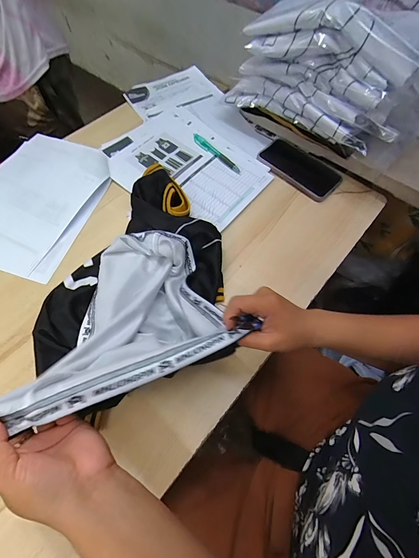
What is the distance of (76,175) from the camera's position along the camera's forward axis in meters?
0.557

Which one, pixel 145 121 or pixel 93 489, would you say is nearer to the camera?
pixel 93 489

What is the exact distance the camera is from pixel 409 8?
1.702ft

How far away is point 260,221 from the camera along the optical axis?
54.5cm

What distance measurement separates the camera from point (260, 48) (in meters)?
0.521

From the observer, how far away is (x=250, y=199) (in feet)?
1.855

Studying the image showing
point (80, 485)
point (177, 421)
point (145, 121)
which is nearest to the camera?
point (80, 485)

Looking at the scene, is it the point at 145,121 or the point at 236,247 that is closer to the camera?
the point at 236,247

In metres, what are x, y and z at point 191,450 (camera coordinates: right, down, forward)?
(-0.023, 0.220, 0.377)

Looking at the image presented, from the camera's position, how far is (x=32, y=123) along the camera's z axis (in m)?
0.711

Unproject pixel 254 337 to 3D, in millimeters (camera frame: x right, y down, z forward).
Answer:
(50, 65, 327)

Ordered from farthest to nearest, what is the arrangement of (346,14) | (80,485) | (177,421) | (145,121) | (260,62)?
(145,121) → (260,62) → (346,14) → (177,421) → (80,485)

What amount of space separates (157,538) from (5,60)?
838 millimetres

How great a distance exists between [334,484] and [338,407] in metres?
0.215

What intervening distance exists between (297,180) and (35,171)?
511 millimetres

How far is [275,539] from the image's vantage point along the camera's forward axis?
354 millimetres

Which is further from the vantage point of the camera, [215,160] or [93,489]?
[215,160]

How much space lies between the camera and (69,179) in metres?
0.554

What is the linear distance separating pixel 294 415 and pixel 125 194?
1.603 ft

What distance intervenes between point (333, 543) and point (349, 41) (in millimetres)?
627

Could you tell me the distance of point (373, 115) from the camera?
0.485 m

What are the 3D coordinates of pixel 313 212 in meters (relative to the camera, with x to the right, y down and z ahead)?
(0.199, -0.128, 0.563)

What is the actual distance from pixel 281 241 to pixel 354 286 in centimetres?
56.8
